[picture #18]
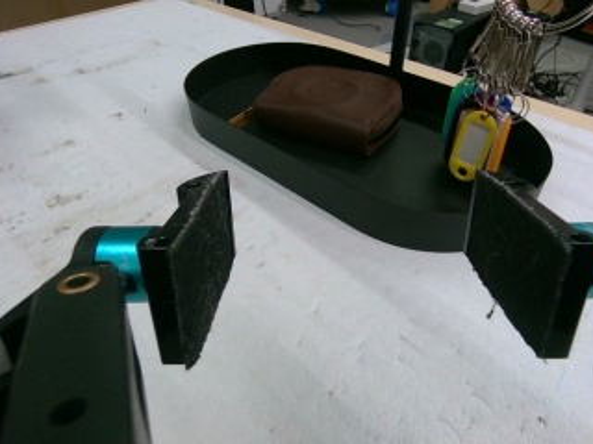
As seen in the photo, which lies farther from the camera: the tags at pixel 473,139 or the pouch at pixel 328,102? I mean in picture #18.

The pouch

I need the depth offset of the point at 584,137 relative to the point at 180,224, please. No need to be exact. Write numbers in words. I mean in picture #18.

Twenty-three centimetres

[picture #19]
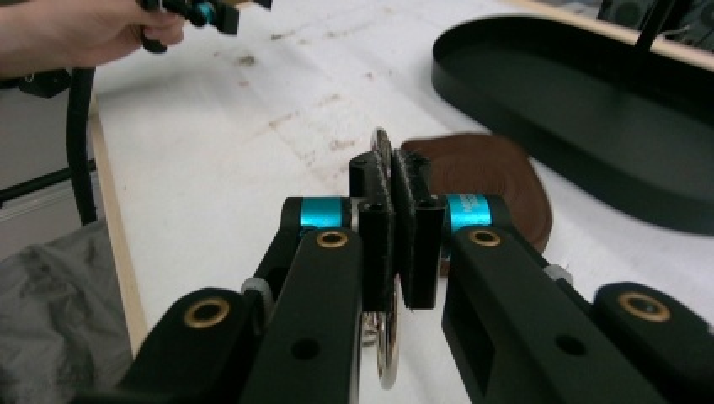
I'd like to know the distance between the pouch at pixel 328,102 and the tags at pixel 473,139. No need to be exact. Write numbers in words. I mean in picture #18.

Eleven centimetres

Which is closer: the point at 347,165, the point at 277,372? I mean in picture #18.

The point at 277,372

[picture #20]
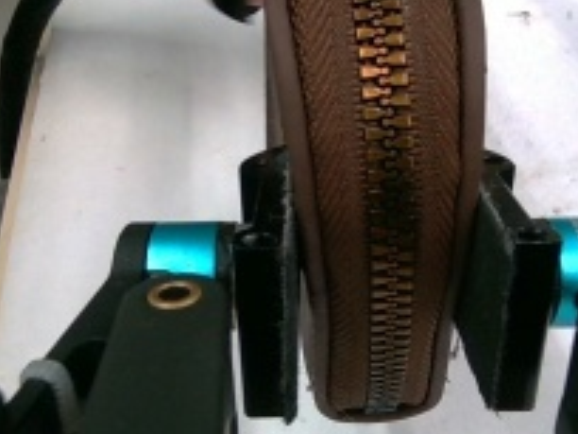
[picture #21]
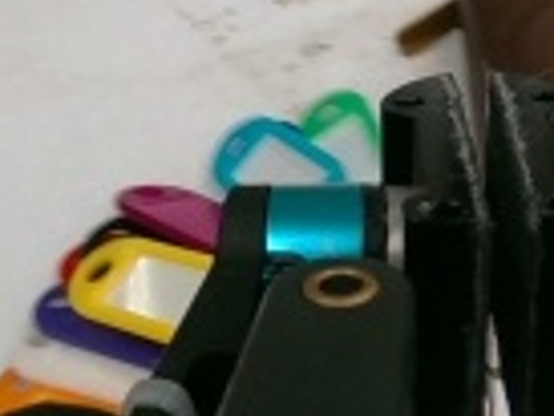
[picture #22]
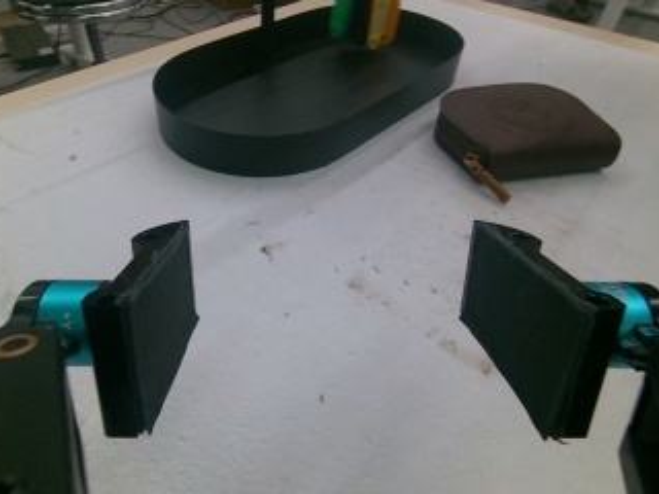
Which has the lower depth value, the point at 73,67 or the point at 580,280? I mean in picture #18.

The point at 580,280

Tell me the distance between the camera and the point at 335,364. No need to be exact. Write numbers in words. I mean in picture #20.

Ten centimetres

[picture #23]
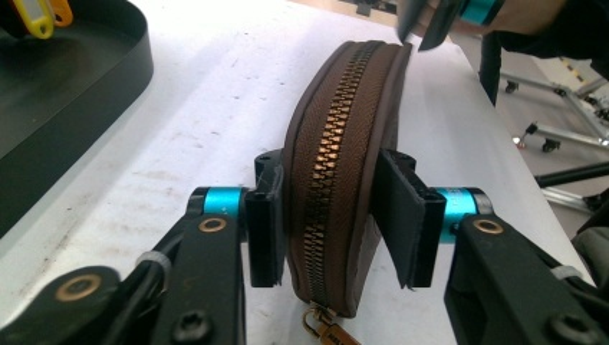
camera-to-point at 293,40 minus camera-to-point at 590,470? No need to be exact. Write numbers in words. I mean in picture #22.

Twenty-five centimetres

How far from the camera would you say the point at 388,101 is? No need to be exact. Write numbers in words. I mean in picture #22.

Thirty-two centimetres

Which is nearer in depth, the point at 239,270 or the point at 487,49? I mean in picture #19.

The point at 239,270

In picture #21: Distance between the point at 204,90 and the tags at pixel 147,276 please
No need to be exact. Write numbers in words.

Eight centimetres

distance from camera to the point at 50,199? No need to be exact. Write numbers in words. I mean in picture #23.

Fourteen centimetres

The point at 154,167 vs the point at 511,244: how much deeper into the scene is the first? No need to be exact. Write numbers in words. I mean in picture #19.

Twenty-four centimetres

